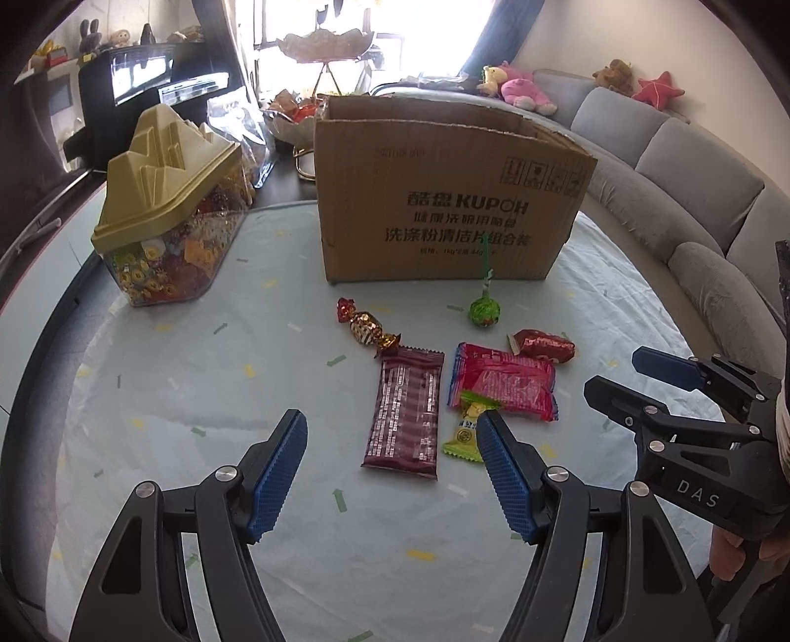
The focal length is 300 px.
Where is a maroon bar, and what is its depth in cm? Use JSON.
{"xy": [408, 410], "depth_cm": 19.2}
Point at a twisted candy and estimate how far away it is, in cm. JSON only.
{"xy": [366, 326], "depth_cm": 22.2}
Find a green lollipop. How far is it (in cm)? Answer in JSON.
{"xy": [484, 311], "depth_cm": 23.8}
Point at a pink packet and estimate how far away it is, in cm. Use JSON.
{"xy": [504, 388], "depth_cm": 19.8}
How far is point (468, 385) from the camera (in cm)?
20.4
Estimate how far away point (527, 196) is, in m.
0.213
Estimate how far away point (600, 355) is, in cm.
23.8
